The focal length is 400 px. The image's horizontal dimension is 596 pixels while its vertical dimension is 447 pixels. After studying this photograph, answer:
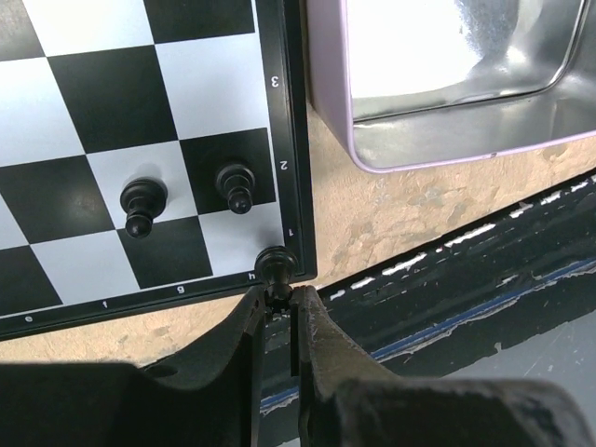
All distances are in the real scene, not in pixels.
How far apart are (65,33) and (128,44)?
0.056 feet

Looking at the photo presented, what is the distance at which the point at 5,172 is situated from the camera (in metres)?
0.136

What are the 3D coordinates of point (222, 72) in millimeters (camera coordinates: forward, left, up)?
(133, 25, 50)

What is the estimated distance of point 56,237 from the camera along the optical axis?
0.500 feet

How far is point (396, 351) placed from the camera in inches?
9.70

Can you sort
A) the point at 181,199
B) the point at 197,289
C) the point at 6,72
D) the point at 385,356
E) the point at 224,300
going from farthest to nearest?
the point at 385,356 → the point at 224,300 → the point at 197,289 → the point at 181,199 → the point at 6,72

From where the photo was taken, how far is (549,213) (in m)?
0.216

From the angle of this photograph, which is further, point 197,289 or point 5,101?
point 197,289

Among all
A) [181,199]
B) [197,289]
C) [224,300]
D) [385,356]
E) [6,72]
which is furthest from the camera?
[385,356]

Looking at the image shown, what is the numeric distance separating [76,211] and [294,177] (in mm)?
82

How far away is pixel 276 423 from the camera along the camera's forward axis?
0.259 metres

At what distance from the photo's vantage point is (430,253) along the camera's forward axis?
21.5cm

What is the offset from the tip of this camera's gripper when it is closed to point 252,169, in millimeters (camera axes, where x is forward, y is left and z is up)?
(6, 13, 47)

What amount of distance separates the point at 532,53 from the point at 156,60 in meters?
0.148

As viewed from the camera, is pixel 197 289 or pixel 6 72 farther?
pixel 197 289

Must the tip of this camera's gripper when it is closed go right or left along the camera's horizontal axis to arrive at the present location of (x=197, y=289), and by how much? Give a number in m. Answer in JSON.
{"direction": "left", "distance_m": 0.040}

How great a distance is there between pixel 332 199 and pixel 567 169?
12.8 cm

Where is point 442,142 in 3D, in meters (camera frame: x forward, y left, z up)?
(0.142, -0.052, 0.029)

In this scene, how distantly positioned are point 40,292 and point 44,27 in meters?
0.102

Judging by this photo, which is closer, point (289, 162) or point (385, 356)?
point (289, 162)

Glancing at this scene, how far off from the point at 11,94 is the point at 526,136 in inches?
6.66

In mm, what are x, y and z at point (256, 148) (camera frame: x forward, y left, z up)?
(150, 15, 28)

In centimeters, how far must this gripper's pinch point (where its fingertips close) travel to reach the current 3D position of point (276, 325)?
7.8

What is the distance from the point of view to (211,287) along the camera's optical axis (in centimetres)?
18.0

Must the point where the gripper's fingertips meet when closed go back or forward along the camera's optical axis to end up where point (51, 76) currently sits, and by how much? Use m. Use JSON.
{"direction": "back", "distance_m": 0.025}

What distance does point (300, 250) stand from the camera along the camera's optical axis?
0.180m

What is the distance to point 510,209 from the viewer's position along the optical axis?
0.698ft
